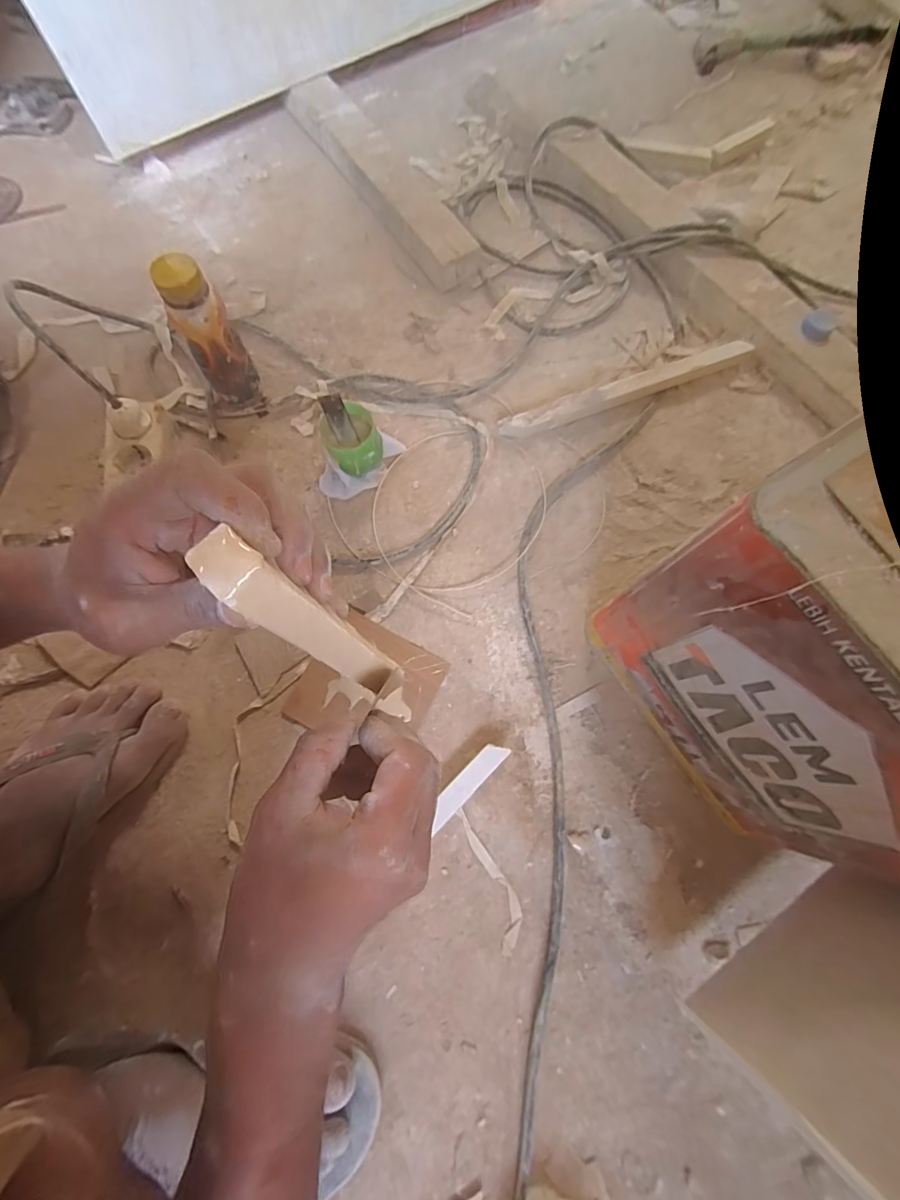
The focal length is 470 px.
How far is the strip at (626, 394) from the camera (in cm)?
52.3
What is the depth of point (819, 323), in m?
0.517
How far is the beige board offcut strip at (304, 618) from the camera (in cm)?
22.4
